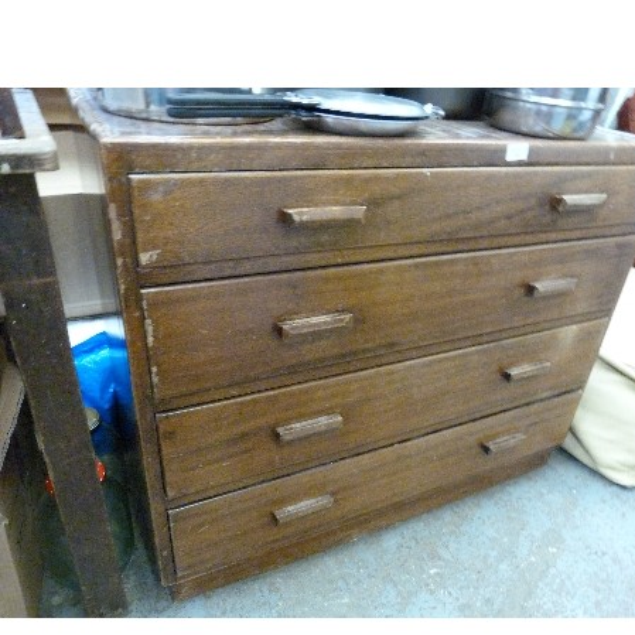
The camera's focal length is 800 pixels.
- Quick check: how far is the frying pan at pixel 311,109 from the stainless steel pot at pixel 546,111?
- Best guess: 0.4 m.
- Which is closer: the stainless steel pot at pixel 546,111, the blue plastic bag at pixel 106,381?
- the stainless steel pot
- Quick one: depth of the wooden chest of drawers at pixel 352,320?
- Maybe 1.2 m.
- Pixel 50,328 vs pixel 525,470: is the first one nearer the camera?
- Yes
